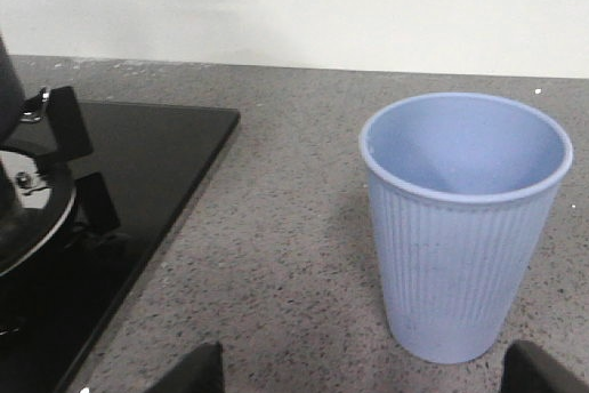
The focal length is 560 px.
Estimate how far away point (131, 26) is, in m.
0.521
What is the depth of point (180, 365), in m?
0.101
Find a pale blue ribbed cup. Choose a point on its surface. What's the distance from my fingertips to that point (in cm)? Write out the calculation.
Where the fingertips would meet: pixel (372, 383), depth ≈ 11.7 cm
Pale blue ribbed cup: pixel (468, 168), depth ≈ 26.2 cm
Forward = object depth − fingertip depth = 26.2 − 11.7 = 14.5 cm
Right of the fingertips ≈ 4.6 cm
Down from the fingertips ≈ -6.1 cm
Total distance = √(forward² + right² + down²) = √(14.5² + 4.6² + (-6.1)²) = 16.4 cm
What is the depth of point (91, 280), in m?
0.301
